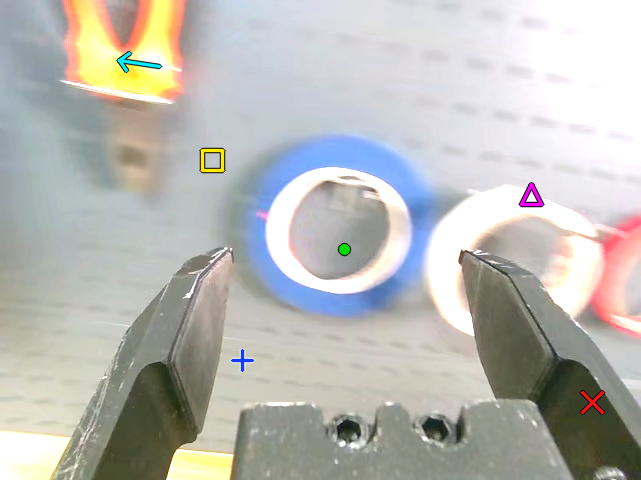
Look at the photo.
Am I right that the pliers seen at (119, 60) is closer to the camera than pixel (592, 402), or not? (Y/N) N
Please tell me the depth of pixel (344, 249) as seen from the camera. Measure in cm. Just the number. 26.4
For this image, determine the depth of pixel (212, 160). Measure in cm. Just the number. 24.3
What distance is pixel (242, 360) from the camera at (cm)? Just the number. 30.0
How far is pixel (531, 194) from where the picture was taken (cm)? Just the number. 25.6
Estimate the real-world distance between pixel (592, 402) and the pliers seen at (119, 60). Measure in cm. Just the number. 22.8
